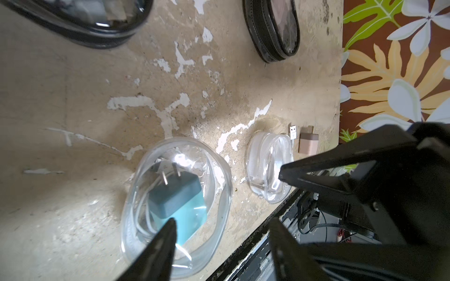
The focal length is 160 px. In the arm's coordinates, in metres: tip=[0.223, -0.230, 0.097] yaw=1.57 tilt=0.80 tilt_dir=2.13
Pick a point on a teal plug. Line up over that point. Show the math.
Teal plug: at (174, 194)
Where the gripper would land: (186, 200)
Error right in the picture ≈ -0.009 m
Error up in the picture ≈ 0.007 m
Picture right, in the arm's axes = (cos(yaw), sin(yaw)) = (cos(1.57), sin(1.57)) = (0.001, 1.000)
Picture up, in the arm's axes = (-sin(yaw), cos(yaw)) = (-1.000, 0.001)
Move = error right × picture right + error up × picture up = -0.009 × (0.001, 1.000) + 0.007 × (-1.000, 0.001) = (-0.007, -0.009) m
Target = tip + move = (0.223, -0.230) + (-0.007, -0.009) = (0.216, -0.239) m
Distance to move = √((-0.007)² + (-0.009)²) = 0.011 m
Lined up to begin with (within 0.02 m)? 0.011 < 0.02, so yes
